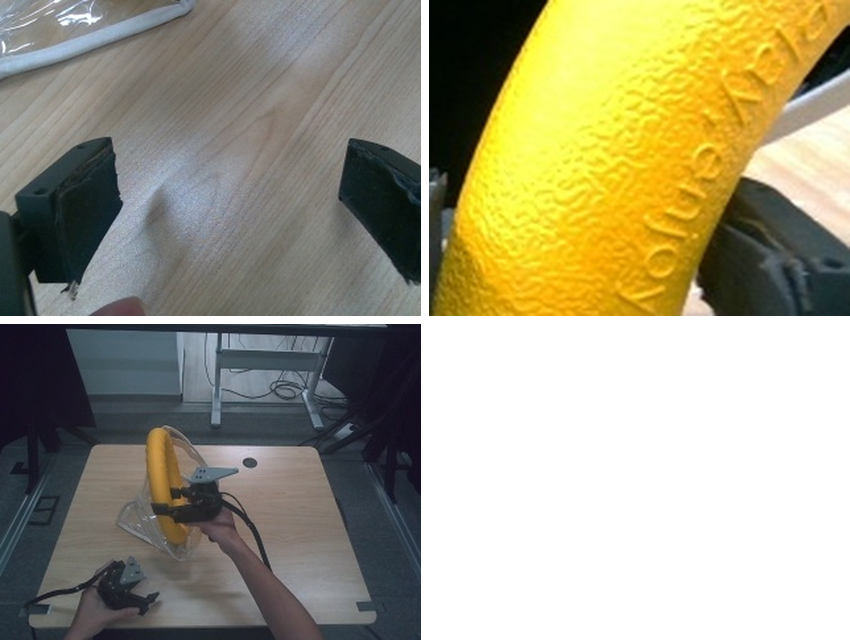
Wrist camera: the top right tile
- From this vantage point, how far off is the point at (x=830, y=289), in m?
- About 0.076 m.
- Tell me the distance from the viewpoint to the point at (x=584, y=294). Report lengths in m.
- About 0.077 m.
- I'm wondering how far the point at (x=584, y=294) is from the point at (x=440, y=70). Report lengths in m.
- About 1.027 m.
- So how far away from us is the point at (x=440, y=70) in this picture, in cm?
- About 101.7 cm.
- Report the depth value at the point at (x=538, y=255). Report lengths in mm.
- About 77 mm.
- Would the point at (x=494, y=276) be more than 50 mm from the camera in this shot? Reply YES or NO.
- YES.
